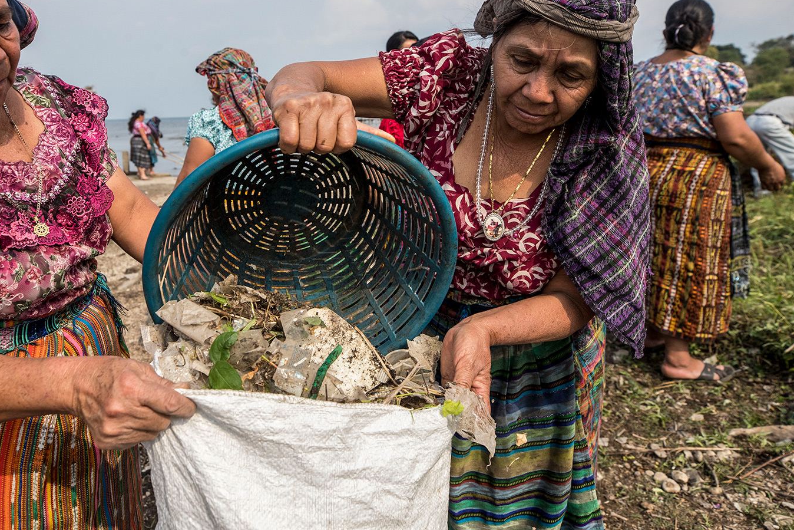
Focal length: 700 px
What's the depth to the gold necklace located at (39, 178)? A rough figure will do.
90 cm
